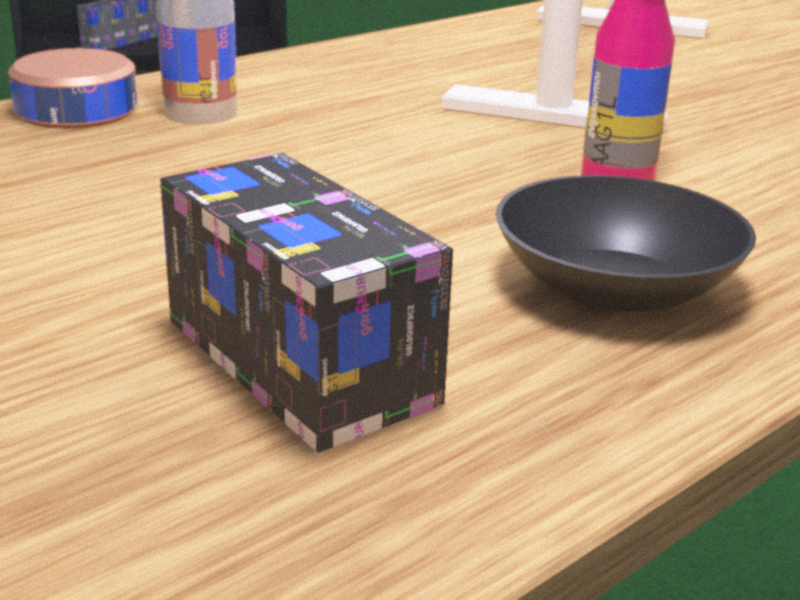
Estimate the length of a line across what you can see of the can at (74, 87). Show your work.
True size ≈ 8.3 cm
Endpoints: (11, 94), (135, 82)
Size in the image = √((135 − 11)² + (94 − 82)²) = 125 px
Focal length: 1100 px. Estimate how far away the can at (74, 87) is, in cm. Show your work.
Distance = focal length × true size ÷ size in the image = 1100 × 8.3 ÷ 125 = 73.0 cm
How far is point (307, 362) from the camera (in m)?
0.412
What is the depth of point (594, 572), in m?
0.390
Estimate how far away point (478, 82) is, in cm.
88.2
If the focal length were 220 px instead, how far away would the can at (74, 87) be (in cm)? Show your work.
Distance = focal length × true size ÷ size in the image = 220 × 8.3 ÷ 125 = 14.6 cm
